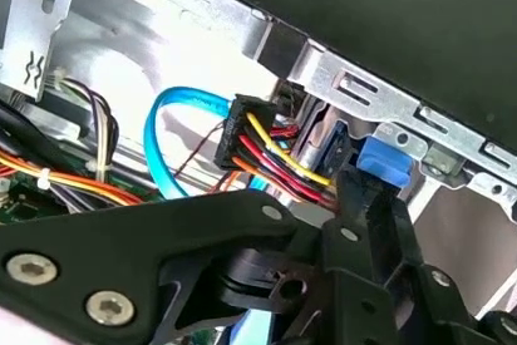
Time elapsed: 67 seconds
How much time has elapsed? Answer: 67 seconds
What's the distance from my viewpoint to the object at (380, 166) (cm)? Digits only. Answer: 15.1
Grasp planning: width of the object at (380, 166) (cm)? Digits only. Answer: 1.0
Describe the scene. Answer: A black gripper with visible screws reaches into what looks like an open computer or electronics case. Bundles of colored wires, a bright blue cable and a black connector sit against silvery metal panels. A slotted metal bracket with a blue piece runs along the right side.
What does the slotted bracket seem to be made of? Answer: Silvery metal
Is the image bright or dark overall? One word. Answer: Bright
